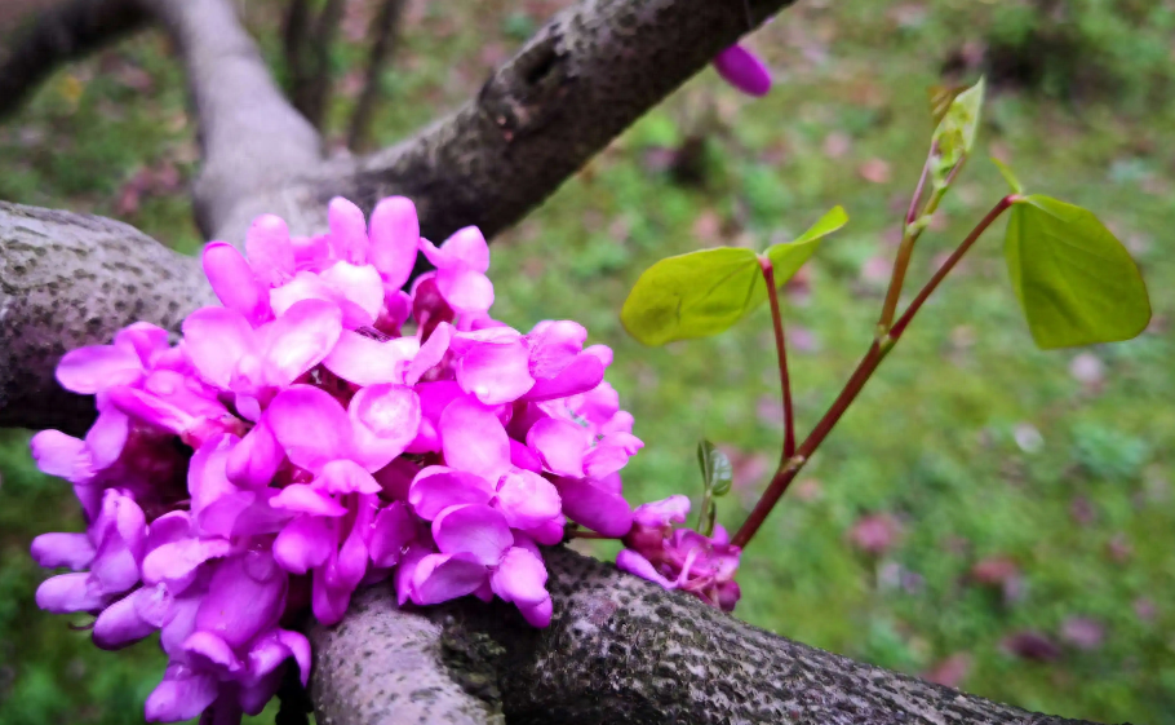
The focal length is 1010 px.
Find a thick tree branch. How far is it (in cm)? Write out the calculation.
Location: (607, 667)
Edges: (318, 646), (1077, 724)
Size in the image = √((1077 − 318)² + (724 − 646)²) = 763 px
True size ≈ 8.8 cm
Depth = focal length × true size / size in the image = 1010 × 8.8 / 763 = 11.6 cm
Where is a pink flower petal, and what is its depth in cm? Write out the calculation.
Location: (371, 358)
Edges: (323, 361), (415, 354)
Size in the image = √((415 − 323)² + (361 − 354)²) = 92 px
True size ≈ 1.1 cm
Depth = focal length × true size / size in the image = 1010 × 1.1 / 92 = 12.1 cm
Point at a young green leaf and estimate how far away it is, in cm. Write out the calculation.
Location: (713, 287)
Edges: (625, 326), (847, 220)
Size in the image = √((847 − 625)² + (326 − 220)²) = 246 px
True size ≈ 3.8 cm
Depth = focal length × true size / size in the image = 1010 × 3.8 / 246 = 15.6 cm
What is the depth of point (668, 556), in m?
0.136
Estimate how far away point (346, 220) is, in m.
0.131
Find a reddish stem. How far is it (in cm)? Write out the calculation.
Location: (855, 387)
Edges: (734, 544), (1012, 195)
Size in the image = √((1012 − 734)² + (544 − 195)²) = 446 px
True size ≈ 6.6 cm
Depth = focal length × true size / size in the image = 1010 × 6.6 / 446 = 14.9 cm
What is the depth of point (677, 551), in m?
0.137
